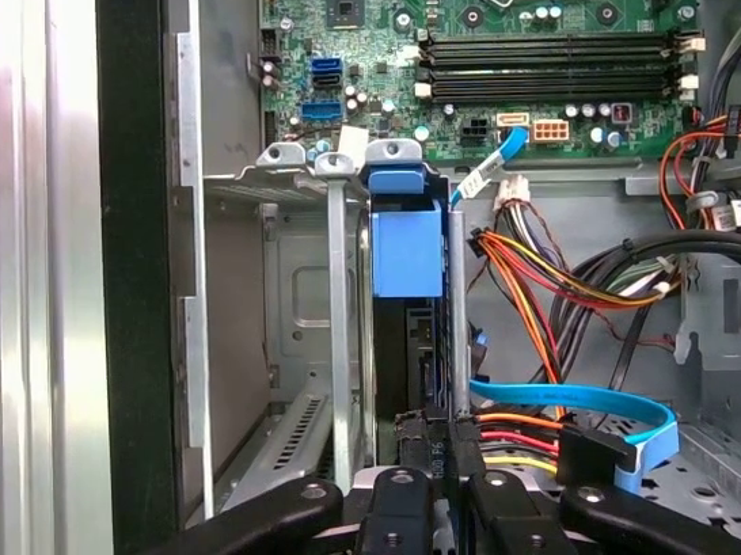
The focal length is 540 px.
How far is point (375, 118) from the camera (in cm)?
30.9
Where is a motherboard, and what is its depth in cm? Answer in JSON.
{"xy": [445, 26], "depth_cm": 30.7}
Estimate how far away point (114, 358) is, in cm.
15.2
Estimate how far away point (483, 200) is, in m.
0.32
